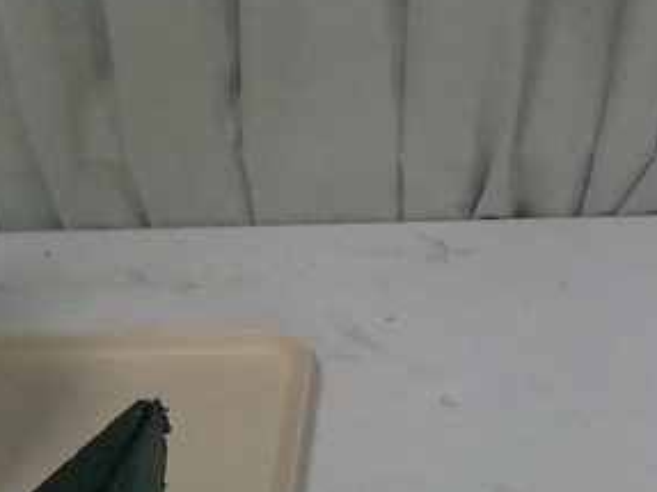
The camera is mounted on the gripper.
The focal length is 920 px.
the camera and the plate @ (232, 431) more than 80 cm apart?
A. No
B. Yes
A.
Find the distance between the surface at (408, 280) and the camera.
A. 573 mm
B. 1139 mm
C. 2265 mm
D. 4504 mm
A.
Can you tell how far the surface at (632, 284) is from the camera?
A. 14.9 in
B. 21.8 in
B.
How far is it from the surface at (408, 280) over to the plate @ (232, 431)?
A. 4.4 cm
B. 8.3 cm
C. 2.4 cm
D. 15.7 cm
D.
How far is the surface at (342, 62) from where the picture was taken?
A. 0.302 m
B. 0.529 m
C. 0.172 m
B.
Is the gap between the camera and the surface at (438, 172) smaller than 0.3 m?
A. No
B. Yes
A.
